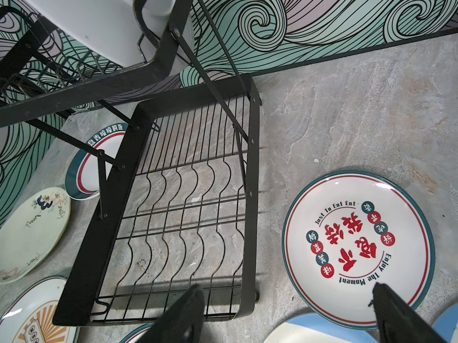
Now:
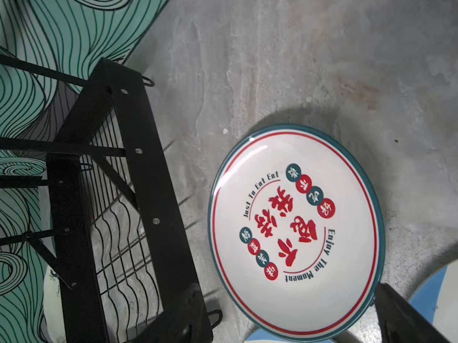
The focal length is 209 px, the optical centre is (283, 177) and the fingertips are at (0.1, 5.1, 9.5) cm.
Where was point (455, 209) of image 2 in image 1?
out of view
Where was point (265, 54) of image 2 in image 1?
[364, 131]
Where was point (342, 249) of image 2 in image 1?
[394, 270]
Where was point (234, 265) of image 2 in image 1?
[295, 256]
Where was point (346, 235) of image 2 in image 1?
[401, 261]
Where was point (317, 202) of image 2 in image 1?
[382, 232]
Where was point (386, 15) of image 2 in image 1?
[448, 149]
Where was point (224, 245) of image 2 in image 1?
[291, 237]
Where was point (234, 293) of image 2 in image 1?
[294, 277]
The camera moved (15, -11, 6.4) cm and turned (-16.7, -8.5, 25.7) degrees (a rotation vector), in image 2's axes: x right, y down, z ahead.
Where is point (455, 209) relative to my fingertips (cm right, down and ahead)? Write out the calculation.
Match in image 1: out of view, so can't triangulate
Estimated depth ~ 16.5 cm
Right of the camera = (x - centre x) * depth / focal length = (455 - 283) * 16.5 / 209 = 13.6 cm
Down from the camera = (y - centre y) * depth / focal length = (209 - 177) * 16.5 / 209 = 2.5 cm
From the fingertips = (right, down, depth) - fingertips = (13.6, 2.5, 16.5) - (0.1, 5.1, 9.5) = (13.5, -2.6, 7.0) cm
Between the fingers? no
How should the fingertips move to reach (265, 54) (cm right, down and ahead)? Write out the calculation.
Match in image 1: (364, 131)
Lens distortion: small
Corrected for the turn = (364, 131) rotated by (16.7, 8.5, -25.7) degrees = (366, 9)
Shift in x = 366 - 265 = 101 px
Pixels from centre = 366 - 283 = 83 px
Depth = (focal length * move right - pixels from centre * move ahead) / shift = (209 * 15 - 83 * 6.4) / 101 = (3135 - 531.2) / 101 = 2603.8 / 101 = 25.8 cm
Right of the camera ~ -2.3 cm
Down from the camera ~ -14.2 cm
From the fingertips = (right, down, depth) - fingertips = (-2.3, -14.2, 25.8) - (0.1, 5.1, 9.5) = (-2.4, -19.3, 16.3) cm
Between the fingers? no
